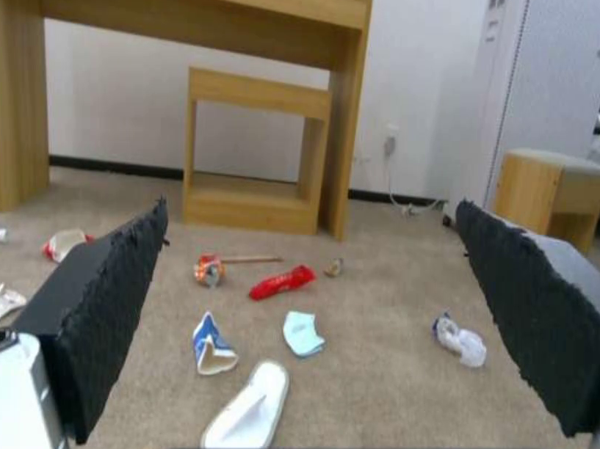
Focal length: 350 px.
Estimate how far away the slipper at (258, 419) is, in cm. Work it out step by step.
Physical size ≈ 9.6 cm
Opposite edges: (233, 399), (274, 432)
Size in pixels = √((274 - 233)² + (432 - 399)²) = 53 px
Distance from the camera = focal length × physical size / size in pixels = 350 × 9.6 / 53 = 63.4 cm
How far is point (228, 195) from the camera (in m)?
1.537
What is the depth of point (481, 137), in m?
1.771
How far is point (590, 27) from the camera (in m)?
1.618
